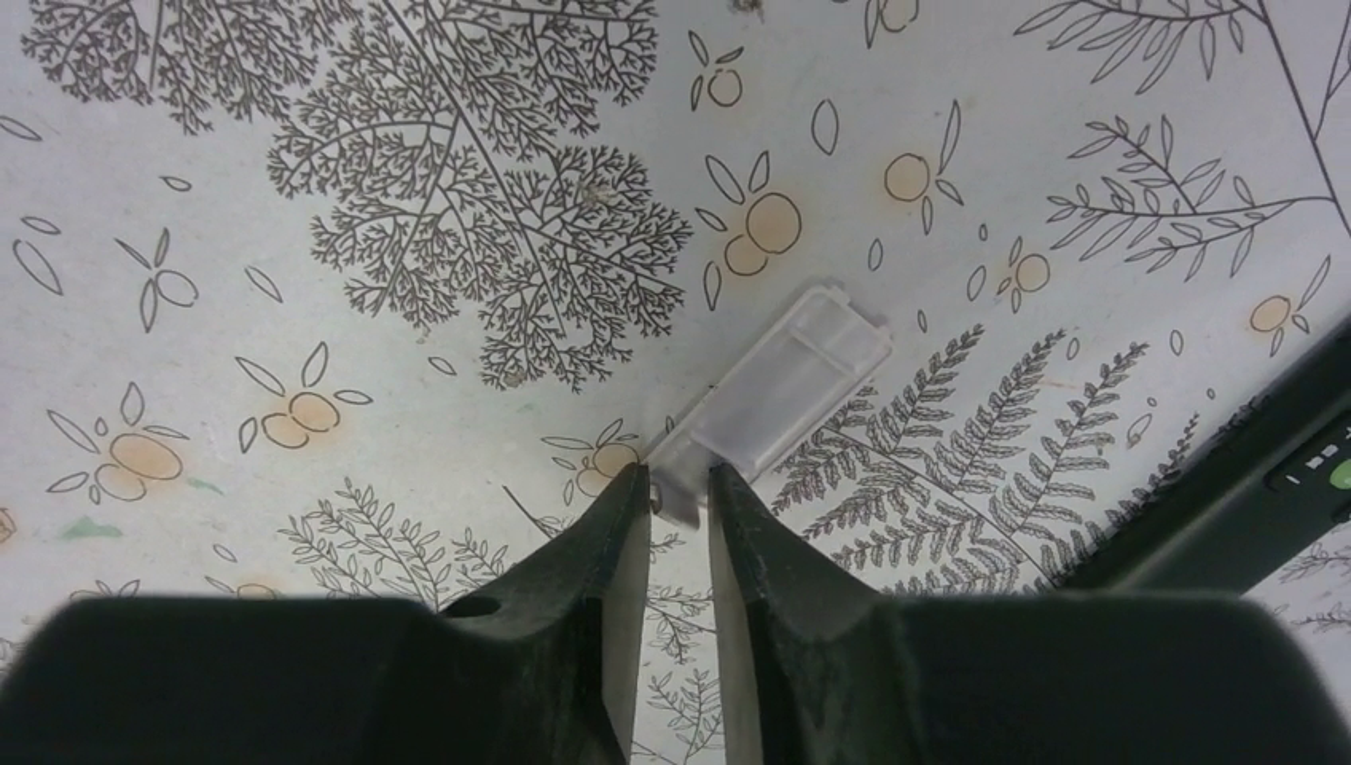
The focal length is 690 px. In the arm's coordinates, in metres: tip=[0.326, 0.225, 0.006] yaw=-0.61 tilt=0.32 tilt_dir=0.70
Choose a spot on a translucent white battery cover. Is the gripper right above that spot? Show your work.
Translucent white battery cover: at (781, 388)
Where the gripper would land: (677, 469)
Gap right in the image: about 0.021 m
Gap up in the image: about 0.020 m
Image right, in the arm's axes = (cos(yaw), sin(yaw)) = (cos(-0.61), sin(-0.61)) = (0.820, -0.573)
Image up, in the arm's axes = (-sin(yaw), cos(yaw)) = (0.573, 0.820)
Move = gap right * image right + gap up * image up = 0.021 * (0.820, -0.573) + 0.020 * (0.573, 0.820) = (0.029, 0.004) m
Target = tip + move = (0.326, 0.225) + (0.029, 0.004) = (0.355, 0.229) m
Length of the move = sqrt(0.029^2 + 0.004^2) = 0.029 m
Lined up (within 0.02 m)? 0.029 >= 0.02, so no
